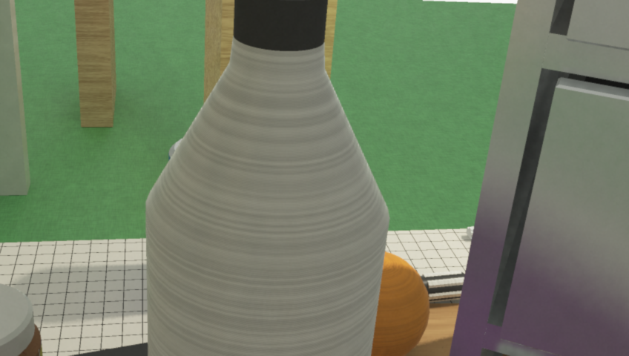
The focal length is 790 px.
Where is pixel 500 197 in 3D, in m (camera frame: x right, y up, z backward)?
(0.080, -0.008, -0.341)

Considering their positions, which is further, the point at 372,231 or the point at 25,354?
the point at 25,354

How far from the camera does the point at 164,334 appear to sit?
0.278m

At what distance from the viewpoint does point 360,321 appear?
0.915 ft

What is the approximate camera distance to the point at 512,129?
328mm

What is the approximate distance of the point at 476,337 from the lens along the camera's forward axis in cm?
37.3

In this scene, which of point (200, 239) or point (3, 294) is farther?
point (3, 294)

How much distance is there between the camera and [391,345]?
53.5 centimetres

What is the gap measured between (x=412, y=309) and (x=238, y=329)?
0.970ft

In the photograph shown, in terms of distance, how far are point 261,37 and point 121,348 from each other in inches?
14.53

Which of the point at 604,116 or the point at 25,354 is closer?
the point at 604,116

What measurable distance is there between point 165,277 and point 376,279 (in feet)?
0.240

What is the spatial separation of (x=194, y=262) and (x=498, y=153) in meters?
0.145

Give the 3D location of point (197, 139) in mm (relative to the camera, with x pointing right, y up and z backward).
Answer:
(-39, 13, -262)

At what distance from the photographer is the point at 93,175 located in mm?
2517

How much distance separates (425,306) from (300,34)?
34.1cm

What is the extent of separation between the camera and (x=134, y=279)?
0.647 meters

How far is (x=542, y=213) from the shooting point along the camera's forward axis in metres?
0.325

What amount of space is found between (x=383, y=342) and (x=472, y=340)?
6.48 inches

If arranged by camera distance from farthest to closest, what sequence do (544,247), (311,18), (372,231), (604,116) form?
1. (544,247)
2. (604,116)
3. (372,231)
4. (311,18)

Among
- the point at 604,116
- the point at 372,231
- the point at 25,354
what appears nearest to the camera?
the point at 372,231

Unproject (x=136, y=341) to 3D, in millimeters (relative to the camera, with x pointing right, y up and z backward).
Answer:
(-129, -119, -576)

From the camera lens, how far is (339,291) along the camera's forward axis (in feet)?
0.860
